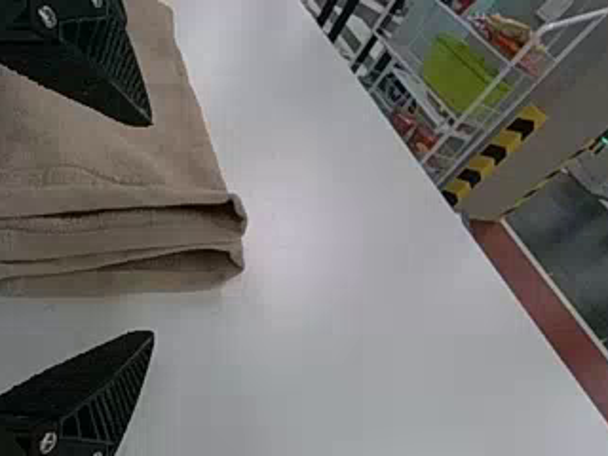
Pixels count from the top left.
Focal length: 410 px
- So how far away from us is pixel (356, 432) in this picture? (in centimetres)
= 28.8
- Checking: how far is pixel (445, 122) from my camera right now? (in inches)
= 83.4
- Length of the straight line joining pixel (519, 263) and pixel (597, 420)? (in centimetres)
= 269.5
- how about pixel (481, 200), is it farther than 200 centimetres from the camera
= yes
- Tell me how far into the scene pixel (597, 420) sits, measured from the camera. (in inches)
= 17.8
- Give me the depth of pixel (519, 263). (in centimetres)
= 286.6
